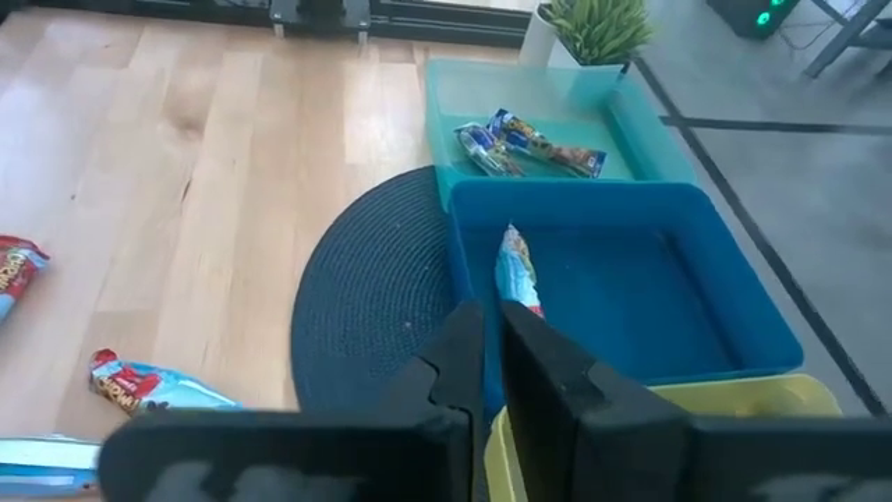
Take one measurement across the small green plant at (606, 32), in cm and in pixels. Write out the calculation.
Real size ≈ 10.8 cm
Opposite edges: (558, 32), (651, 32)
Apparent size = 651 - 558 = 93 px
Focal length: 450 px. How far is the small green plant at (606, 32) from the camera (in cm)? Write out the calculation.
Depth = focal length * real size / apparent size = 450 * 10.8 / 93 = 52.3 cm
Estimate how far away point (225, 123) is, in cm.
48.5
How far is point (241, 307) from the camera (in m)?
0.364
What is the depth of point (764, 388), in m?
0.350
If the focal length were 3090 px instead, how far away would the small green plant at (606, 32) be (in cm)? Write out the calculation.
Depth = focal length * real size / apparent size = 3090 * 10.8 / 93 = 358.8 cm
